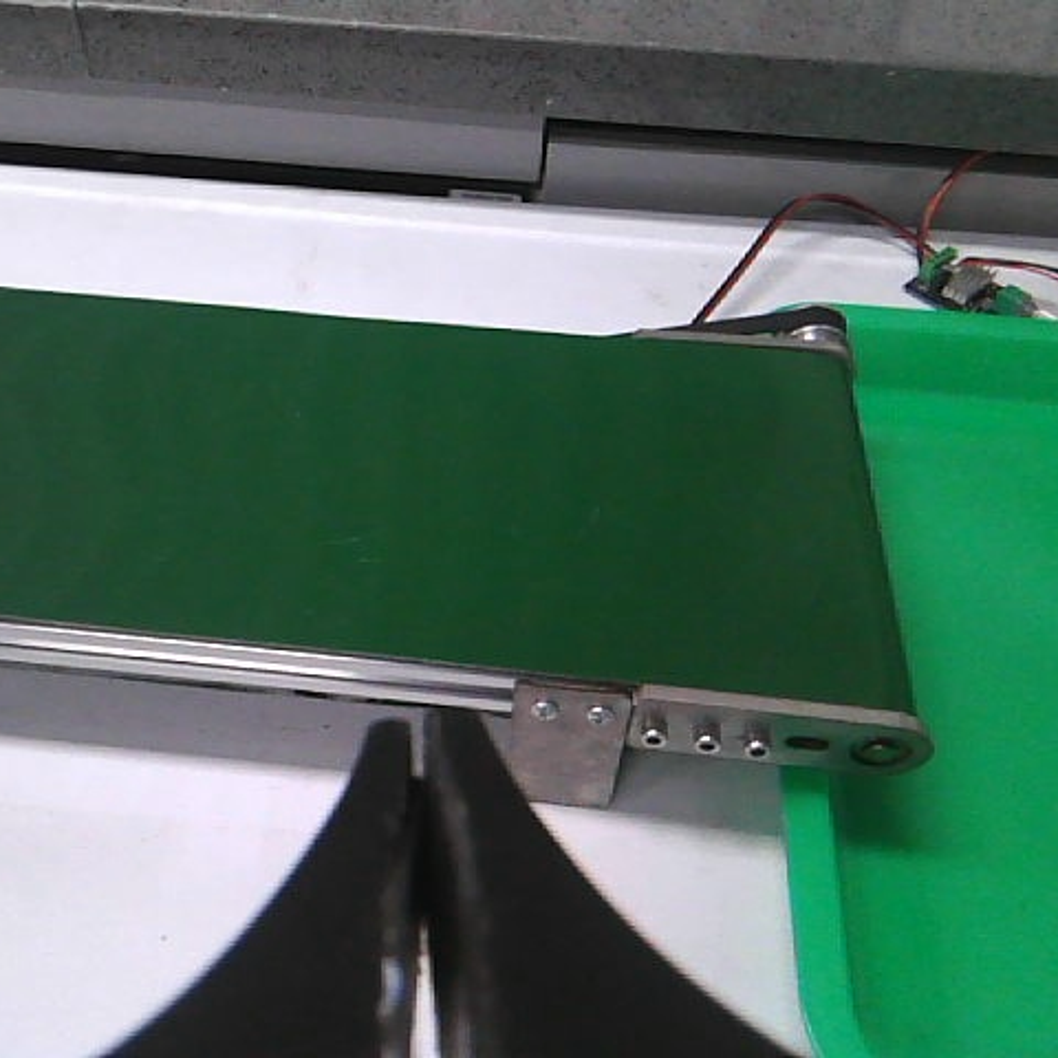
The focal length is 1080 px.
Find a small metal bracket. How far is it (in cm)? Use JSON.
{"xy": [567, 726], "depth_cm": 31.4}
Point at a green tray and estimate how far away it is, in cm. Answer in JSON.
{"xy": [959, 887], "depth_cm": 32.9}
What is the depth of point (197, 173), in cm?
58.5
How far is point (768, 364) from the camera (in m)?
0.386
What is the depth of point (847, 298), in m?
0.513
